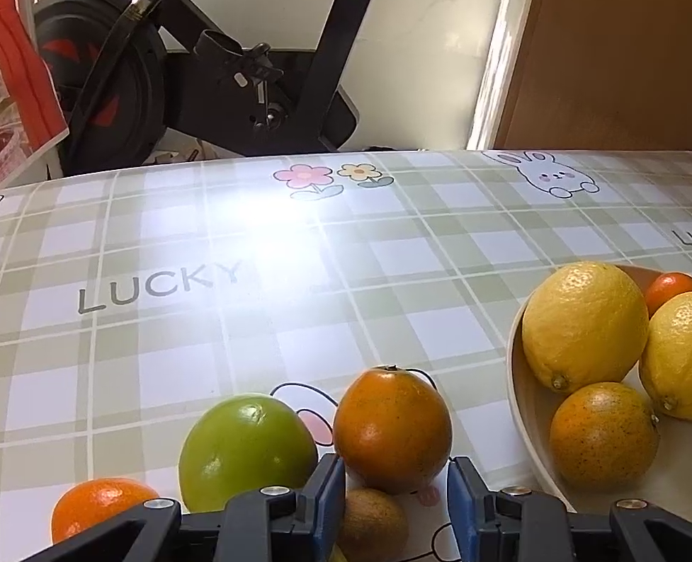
the point at (x=21, y=52) depth (from camera) (centimetres):
84
the point at (x=489, y=71) distance from the point at (x=364, y=254) (centimetres):
91
the point at (x=479, y=455) z distance from camera (centimetres):
20
farther from camera (the point at (x=66, y=403) vs the point at (x=489, y=71)):
point at (x=489, y=71)
estimated depth of the point at (x=173, y=43) (centimetres):
98
